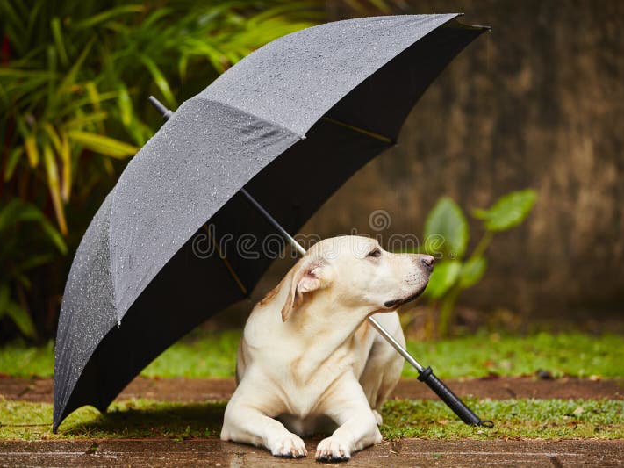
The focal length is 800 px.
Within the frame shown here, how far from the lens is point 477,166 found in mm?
7375

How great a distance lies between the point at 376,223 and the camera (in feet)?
23.9

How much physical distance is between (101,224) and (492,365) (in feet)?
10.8

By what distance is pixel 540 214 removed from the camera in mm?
7358

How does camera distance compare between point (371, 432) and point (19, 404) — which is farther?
point (19, 404)

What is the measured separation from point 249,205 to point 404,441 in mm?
1350

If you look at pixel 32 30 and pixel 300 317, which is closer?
pixel 300 317

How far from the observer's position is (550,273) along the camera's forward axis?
7344mm

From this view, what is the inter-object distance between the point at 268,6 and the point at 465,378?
153 inches

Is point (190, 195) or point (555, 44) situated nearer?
point (190, 195)

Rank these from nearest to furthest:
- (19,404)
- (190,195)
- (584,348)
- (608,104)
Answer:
(190,195) < (19,404) < (584,348) < (608,104)

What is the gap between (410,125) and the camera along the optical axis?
24.1 feet

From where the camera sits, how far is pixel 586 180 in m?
7.34

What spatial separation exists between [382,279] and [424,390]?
1.66 meters

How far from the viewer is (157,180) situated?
2994 millimetres

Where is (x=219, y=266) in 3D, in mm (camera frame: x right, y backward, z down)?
(-455, -3941, 160)

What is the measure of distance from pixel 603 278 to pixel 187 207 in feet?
18.0

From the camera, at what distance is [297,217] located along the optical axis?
13.5 feet

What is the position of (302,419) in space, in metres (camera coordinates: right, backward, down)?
(-0.04, -3.38, 0.79)

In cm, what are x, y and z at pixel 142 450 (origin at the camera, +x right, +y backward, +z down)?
(-69, -324, 88)

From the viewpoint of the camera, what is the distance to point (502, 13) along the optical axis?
732 centimetres

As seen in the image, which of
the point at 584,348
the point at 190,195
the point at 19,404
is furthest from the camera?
the point at 584,348

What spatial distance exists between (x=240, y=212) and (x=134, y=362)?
870mm
